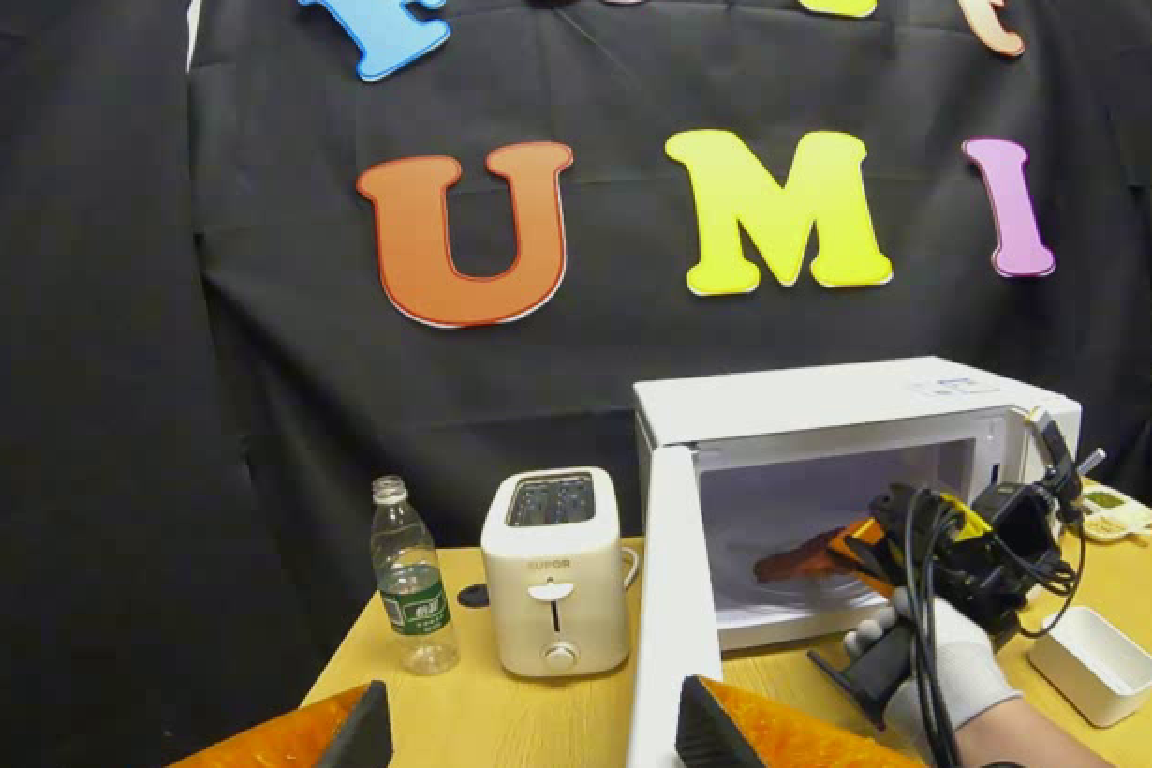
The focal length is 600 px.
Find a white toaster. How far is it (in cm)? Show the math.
Location: (555, 581)
Endpoints: (485, 583), (620, 564)
Size in the image = sqrt((620 - 485)^2 + (583 - 564)^2) = 136 px
Real size: about 11.2 cm
Distance from the camera = focal length * real size / size in the image = 600 * 11.2 / 136 = 49.4 cm
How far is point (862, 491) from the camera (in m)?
0.582
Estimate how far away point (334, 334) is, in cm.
78.1
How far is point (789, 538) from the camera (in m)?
0.590
